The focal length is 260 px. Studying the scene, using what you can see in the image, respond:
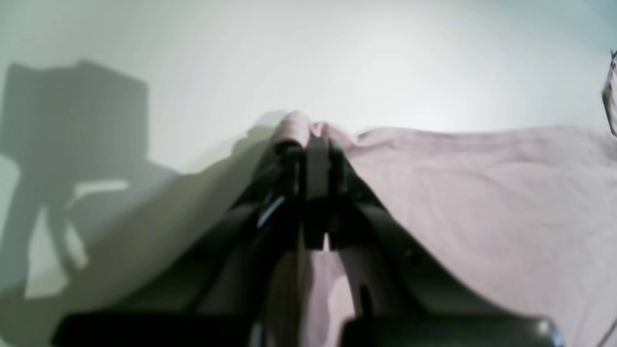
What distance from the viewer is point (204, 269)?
0.191 feet

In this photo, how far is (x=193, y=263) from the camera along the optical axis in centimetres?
6.0

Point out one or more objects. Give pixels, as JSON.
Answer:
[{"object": "T-shirt", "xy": [482, 193]}, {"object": "white table", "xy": [337, 58]}]

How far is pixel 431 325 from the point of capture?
0.130 feet

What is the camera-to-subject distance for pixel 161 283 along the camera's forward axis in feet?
0.178

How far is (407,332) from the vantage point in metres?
0.039

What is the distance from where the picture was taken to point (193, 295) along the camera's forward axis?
0.052 m
